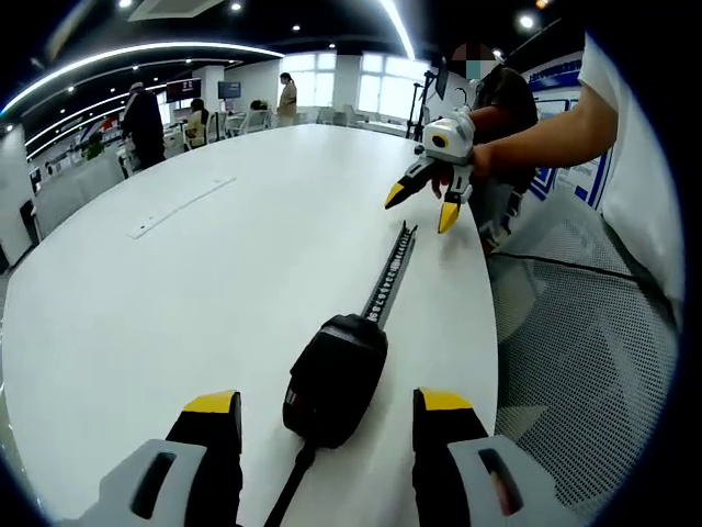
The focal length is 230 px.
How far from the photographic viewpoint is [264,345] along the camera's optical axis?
203mm

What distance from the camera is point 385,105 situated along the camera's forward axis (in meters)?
4.225

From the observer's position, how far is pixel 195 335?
196 mm

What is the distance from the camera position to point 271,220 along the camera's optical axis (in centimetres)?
36.4

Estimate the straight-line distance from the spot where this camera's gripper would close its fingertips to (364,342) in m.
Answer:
0.027

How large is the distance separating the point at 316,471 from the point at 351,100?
6064mm

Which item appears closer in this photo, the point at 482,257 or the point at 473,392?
the point at 473,392

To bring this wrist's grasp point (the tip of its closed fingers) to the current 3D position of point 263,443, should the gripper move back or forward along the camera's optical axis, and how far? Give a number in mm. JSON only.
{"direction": "forward", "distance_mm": 22}

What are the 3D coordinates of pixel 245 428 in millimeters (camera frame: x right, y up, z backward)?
(-73, -117, -143)

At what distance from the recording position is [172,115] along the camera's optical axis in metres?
2.371

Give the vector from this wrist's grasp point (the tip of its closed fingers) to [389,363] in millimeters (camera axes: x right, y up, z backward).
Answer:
(44, -21, -86)

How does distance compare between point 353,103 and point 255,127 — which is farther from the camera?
point 353,103

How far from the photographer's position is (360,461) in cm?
13.5

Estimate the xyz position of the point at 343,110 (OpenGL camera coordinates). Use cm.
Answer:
(11.3, 376.7, -421.7)

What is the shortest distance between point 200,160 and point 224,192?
1.353ft

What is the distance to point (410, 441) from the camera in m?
0.148

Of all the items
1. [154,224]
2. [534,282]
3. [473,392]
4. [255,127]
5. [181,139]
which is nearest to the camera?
[473,392]

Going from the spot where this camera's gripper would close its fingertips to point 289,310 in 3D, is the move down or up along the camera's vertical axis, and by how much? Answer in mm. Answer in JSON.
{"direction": "up", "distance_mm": 26}

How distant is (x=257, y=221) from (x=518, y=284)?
42.6 centimetres

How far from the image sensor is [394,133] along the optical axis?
115.24 inches

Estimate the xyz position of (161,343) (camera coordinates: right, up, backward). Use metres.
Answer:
(-0.182, -0.066, -0.181)

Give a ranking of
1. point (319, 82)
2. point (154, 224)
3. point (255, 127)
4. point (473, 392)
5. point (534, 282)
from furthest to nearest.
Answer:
point (319, 82)
point (255, 127)
point (154, 224)
point (534, 282)
point (473, 392)

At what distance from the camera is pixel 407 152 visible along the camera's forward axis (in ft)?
3.329

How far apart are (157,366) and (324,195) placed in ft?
1.349

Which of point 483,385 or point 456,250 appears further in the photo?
point 456,250

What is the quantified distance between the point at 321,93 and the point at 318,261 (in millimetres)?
6062

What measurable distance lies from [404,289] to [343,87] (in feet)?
19.671
